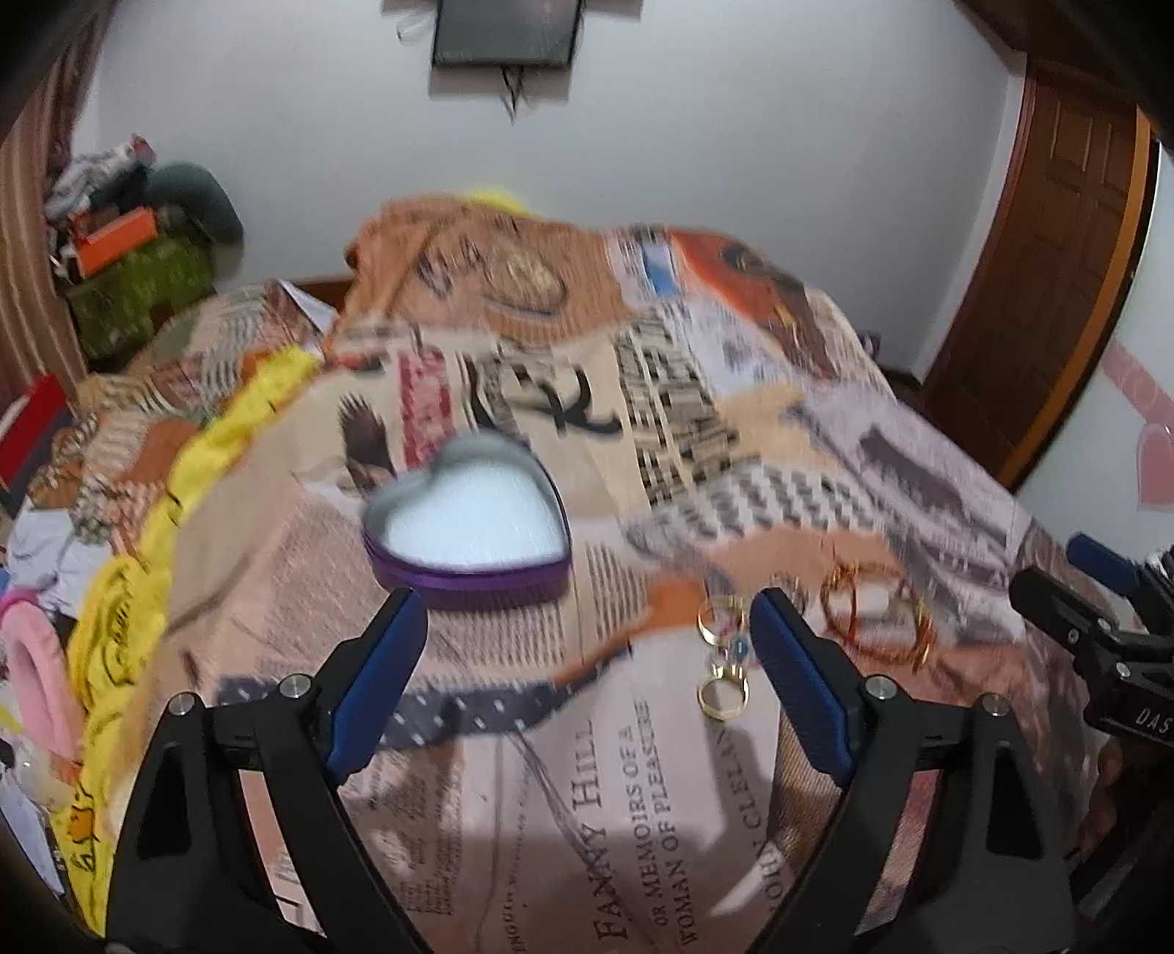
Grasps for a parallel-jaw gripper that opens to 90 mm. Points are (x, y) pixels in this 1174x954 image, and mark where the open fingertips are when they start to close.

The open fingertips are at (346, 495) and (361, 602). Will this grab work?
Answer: No

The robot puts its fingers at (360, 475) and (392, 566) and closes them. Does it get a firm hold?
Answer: No

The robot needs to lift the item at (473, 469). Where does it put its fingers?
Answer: [[420, 522], [566, 494]]

